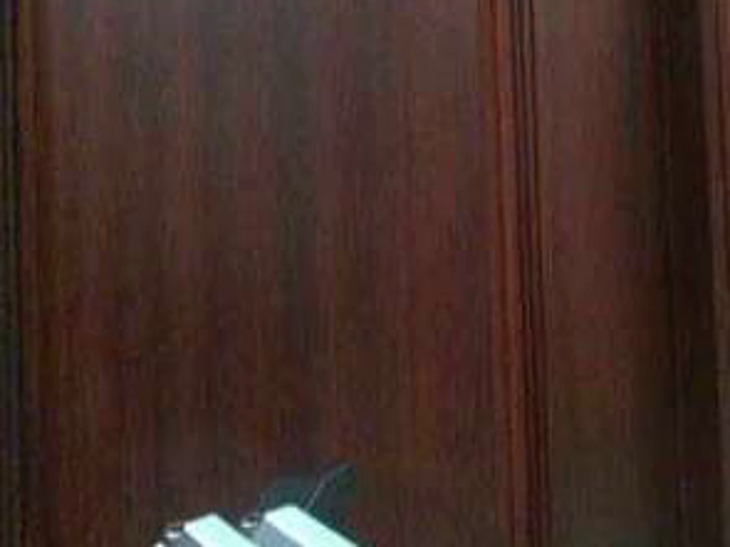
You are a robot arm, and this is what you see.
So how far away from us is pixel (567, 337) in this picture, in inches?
27.0 in
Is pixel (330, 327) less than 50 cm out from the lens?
No
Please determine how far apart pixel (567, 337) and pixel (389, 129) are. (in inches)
8.1 in
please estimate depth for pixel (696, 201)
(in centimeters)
61.1 cm
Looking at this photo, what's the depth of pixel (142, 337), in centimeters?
70.7 cm
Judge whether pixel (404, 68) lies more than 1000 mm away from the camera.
No
